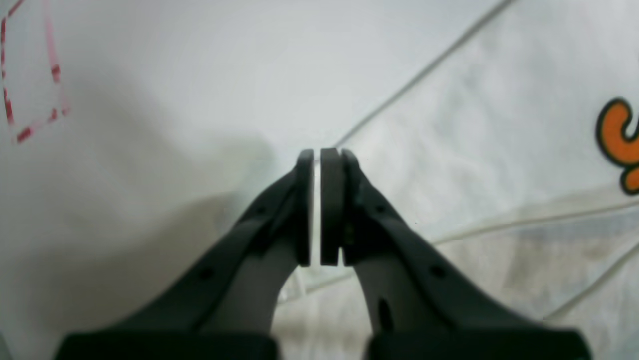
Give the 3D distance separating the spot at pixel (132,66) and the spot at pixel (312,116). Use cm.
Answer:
around 16.7 cm
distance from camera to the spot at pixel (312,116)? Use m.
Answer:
around 0.195 m
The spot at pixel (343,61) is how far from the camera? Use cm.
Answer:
around 19.0 cm
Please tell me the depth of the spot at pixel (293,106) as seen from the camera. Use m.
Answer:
around 0.199 m
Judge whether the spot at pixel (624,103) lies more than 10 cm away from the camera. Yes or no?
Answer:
yes
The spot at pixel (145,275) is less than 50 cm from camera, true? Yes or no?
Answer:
yes
